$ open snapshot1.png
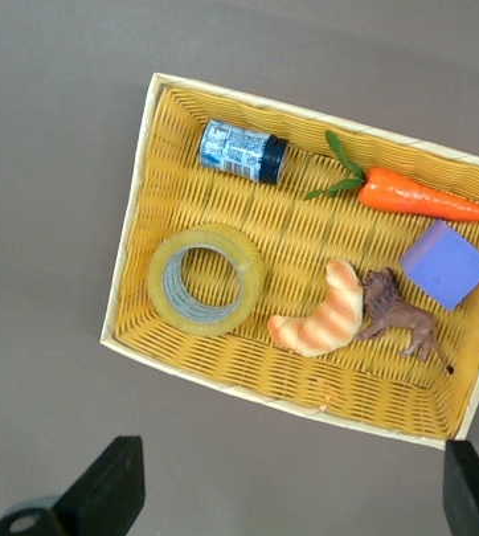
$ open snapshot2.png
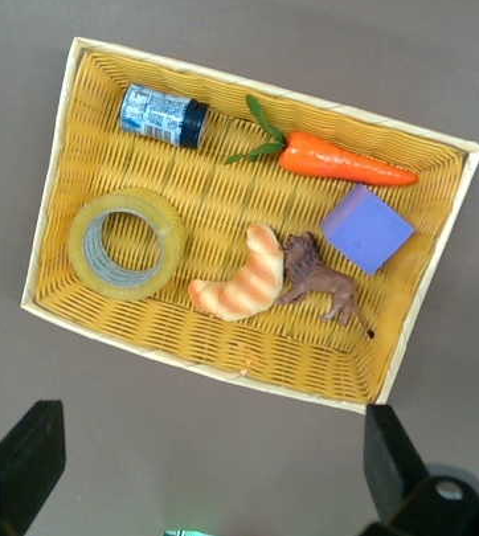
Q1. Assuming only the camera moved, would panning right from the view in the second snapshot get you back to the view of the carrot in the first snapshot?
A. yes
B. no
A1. B. no

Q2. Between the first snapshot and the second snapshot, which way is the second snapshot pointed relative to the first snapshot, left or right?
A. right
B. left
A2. A. right

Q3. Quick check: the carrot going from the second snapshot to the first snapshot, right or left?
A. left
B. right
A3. B. right

